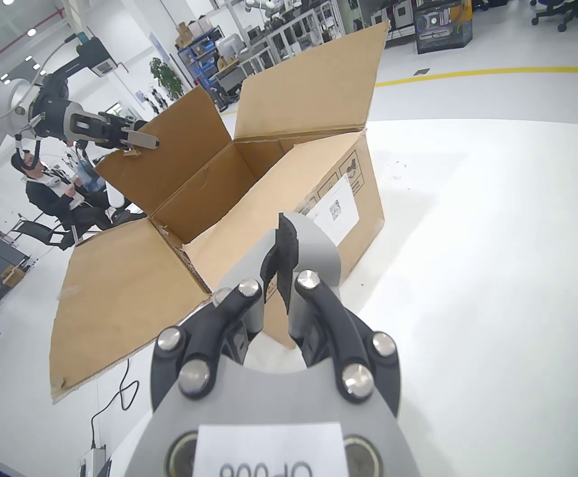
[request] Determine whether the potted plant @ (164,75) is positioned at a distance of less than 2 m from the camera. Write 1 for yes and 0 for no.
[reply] 0
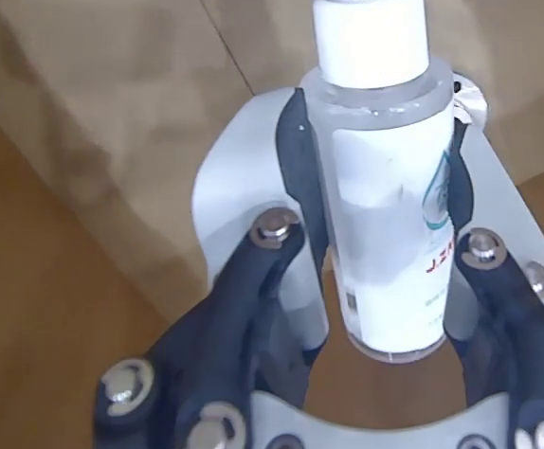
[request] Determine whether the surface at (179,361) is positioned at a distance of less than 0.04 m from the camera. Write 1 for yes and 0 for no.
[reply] 0
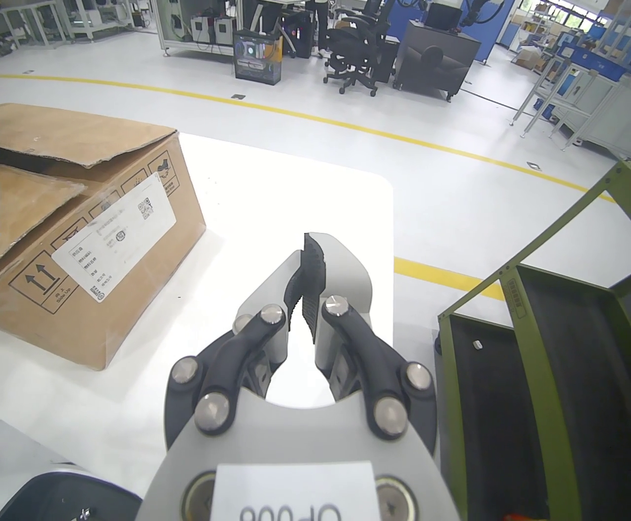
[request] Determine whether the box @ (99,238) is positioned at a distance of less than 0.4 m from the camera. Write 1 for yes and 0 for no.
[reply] 1
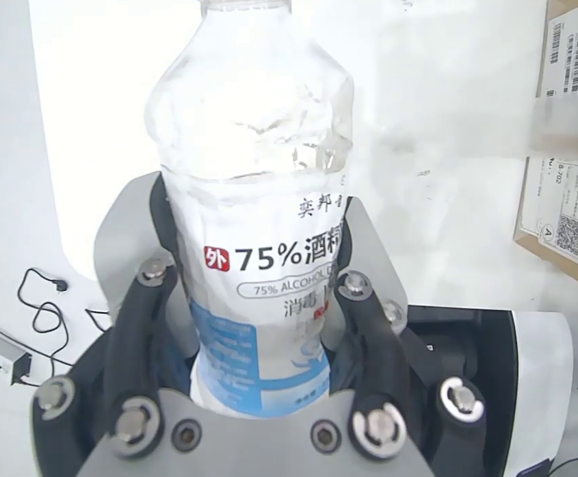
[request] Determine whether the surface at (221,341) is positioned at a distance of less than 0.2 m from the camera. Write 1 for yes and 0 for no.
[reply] 1
